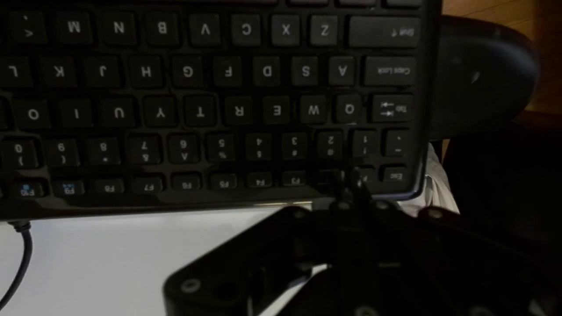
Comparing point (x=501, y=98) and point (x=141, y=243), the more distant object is point (x=501, y=98).
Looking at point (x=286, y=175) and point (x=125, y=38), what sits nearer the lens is point (x=125, y=38).
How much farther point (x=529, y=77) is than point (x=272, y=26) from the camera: 0.117 metres.
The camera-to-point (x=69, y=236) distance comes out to 0.189 metres.
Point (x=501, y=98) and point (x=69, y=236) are 0.336 metres apart.
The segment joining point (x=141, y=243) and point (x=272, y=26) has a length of 0.147 metres.
